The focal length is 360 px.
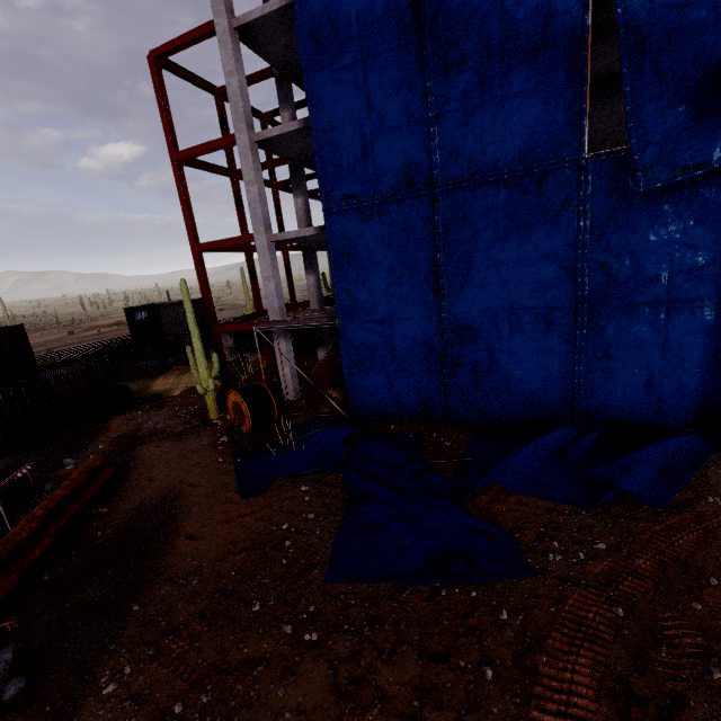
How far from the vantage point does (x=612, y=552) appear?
7000 mm

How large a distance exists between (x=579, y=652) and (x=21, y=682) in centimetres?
873

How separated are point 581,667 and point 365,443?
7.97 metres

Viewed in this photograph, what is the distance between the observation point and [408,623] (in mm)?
6129

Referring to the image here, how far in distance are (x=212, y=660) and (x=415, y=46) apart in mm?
15259

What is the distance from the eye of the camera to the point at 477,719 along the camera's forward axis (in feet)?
16.0

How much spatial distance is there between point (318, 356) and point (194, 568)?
14.1m

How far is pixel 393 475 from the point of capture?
10164 mm

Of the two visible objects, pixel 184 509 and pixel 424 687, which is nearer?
pixel 424 687

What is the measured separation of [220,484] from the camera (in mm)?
11109

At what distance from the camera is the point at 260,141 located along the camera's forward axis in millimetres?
15148

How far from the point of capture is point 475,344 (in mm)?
12133

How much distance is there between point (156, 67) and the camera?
15789 mm

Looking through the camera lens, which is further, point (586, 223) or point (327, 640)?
point (586, 223)

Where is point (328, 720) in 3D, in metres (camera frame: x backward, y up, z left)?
(-4.97, -4.96, 0.44)

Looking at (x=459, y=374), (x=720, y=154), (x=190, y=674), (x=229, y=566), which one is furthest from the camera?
(x=459, y=374)

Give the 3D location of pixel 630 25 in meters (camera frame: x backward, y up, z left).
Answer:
(-8.53, 7.93, -6.39)

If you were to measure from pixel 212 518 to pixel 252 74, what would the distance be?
20.5 m

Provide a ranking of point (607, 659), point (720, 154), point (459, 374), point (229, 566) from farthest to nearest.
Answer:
point (459, 374), point (720, 154), point (229, 566), point (607, 659)

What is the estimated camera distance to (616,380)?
10.9 m

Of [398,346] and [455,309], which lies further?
[398,346]

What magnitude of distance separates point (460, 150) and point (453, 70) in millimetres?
2076

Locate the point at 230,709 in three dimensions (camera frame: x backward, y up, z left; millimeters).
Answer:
(-5230, -5059, 1888)
